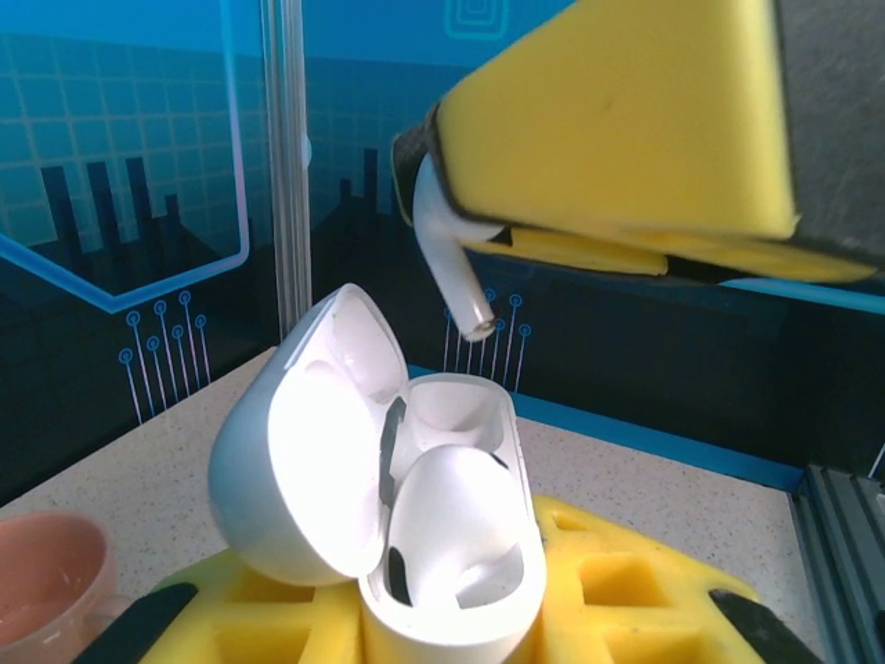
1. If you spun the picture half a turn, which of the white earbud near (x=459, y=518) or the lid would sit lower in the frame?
The lid
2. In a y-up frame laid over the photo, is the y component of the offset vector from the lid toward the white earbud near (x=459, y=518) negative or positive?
Negative
